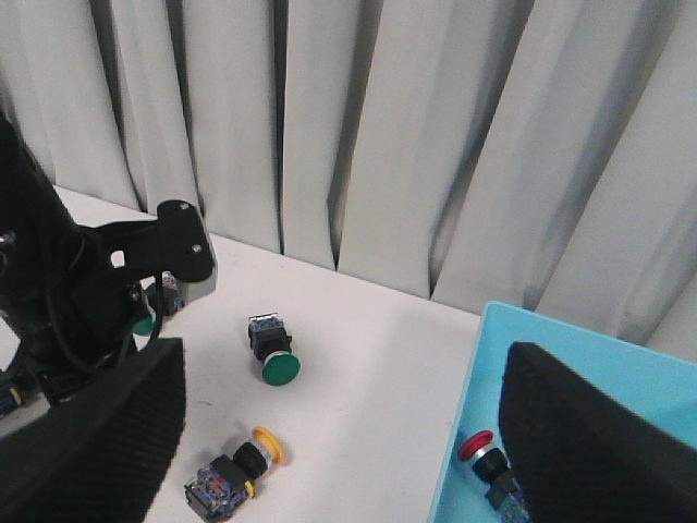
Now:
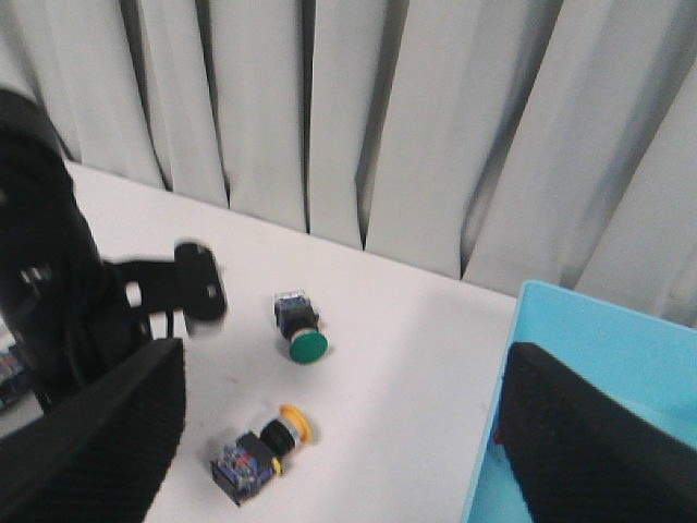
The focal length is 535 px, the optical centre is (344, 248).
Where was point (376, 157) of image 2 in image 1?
[347, 181]
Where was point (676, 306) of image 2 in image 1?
[631, 325]
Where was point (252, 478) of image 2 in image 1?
[225, 502]
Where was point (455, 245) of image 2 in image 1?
[424, 265]
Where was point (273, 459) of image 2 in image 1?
[247, 482]
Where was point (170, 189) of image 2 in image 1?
[145, 210]
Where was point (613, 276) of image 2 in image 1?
[572, 295]
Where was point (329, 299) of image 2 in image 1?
[302, 319]
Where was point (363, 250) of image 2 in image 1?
[335, 270]
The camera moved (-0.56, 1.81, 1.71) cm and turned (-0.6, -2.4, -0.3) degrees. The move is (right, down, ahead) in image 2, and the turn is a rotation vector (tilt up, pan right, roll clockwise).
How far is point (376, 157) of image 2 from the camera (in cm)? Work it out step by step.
Same point in image 1: (347, 181)
Lens distortion: small
With the camera's turn undone = (347, 181) rotated by (0.6, 2.4, 0.3) degrees = (370, 175)
Disparity in y = 175 - 157 = 18 px
Pixels from centre = 175 - 248 = -73 px
Depth = (focal length × move down - pixels from centre × move ahead) / disparity = (535 × 1.81 - (-73) × 1.71) / 18 = (968.35 - (-124.83)) / 18 = 1093.18 / 18 = 60.7 cm
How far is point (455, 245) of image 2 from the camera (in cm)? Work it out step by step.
Same point in image 1: (424, 265)
Lens distortion: small
With the camera's turn undone = (424, 265) rotated by (0.6, 2.4, 0.3) degrees = (447, 260)
Disparity in y = 260 - 245 = 15 px
Pixels from centre = 260 - 248 = 12 px
Depth = (focal length × move down - pixels from centre × move ahead) / disparity = (535 × 1.81 - 12 × 1.71) / 15 = (968.35 - 20.52) / 15 = 947.83 / 15 = 63.2 cm
